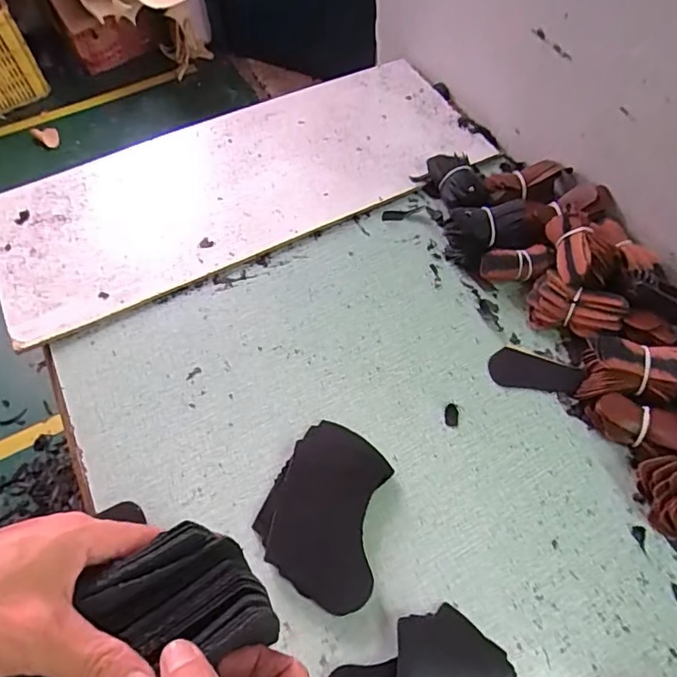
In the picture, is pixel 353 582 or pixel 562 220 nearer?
pixel 353 582

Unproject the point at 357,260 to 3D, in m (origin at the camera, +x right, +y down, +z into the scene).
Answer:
(0.020, -0.080, 0.528)

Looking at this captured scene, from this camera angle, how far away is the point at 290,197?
22.14 inches

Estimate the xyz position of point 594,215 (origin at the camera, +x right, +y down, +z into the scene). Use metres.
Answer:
(0.251, -0.120, 0.505)

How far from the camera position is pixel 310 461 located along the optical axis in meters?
0.411

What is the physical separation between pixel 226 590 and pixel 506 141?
539 millimetres

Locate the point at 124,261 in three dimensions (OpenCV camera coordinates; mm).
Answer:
(-219, -79, 526)

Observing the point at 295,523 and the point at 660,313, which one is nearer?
the point at 295,523

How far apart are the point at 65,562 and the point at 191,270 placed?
0.325 metres

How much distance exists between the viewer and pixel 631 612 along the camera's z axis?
0.365 metres

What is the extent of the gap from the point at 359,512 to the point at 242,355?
0.179 m

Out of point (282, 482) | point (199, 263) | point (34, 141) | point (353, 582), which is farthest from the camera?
point (34, 141)

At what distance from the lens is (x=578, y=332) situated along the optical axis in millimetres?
462

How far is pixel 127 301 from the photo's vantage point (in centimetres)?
50.0

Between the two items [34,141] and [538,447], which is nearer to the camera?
[538,447]

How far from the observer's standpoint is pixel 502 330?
0.483m

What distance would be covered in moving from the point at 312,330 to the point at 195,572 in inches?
10.30

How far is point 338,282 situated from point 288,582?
0.898 ft

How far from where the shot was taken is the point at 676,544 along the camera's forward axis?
0.386m

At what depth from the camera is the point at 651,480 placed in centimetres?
38.4

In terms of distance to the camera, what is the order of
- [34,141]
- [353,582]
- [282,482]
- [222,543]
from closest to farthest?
1. [222,543]
2. [353,582]
3. [282,482]
4. [34,141]

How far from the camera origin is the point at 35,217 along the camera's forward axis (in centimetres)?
54.9

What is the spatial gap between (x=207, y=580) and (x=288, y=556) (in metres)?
0.119
